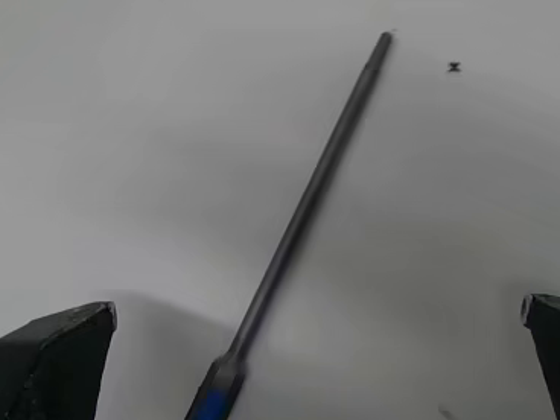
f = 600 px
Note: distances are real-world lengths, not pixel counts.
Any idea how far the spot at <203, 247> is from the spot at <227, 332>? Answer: 0.018 m
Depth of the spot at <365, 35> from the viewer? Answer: 0.136 m
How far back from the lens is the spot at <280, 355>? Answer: 0.118 m
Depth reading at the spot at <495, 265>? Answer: 0.123 m
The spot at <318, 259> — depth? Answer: 0.124 m
